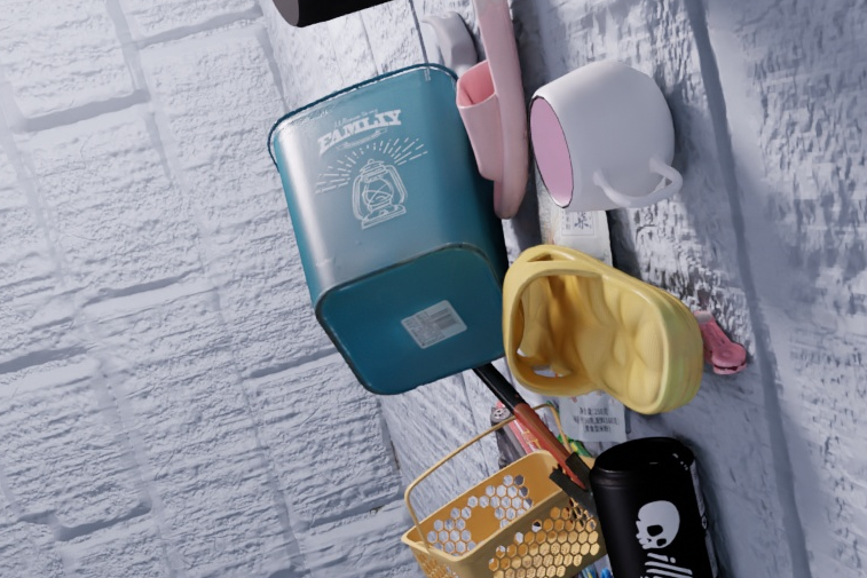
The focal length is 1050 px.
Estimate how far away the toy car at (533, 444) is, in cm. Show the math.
Edges: (493, 407), (579, 484)
Actual size: about 13.3 cm
Size in pixels = sqrt((579 - 493)^2 + (484 - 407)^2) = 115 px
Depth = focal length * actual size / size in pixels = 1050 * 13.3 / 115 = 121.4 cm
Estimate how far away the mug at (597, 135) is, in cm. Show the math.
Edges: (530, 135), (674, 135)
Actual size: about 8.8 cm
Size in pixels = 674 - 530 = 144 px
Depth = focal length * actual size / size in pixels = 1050 * 8.8 / 144 = 64.2 cm
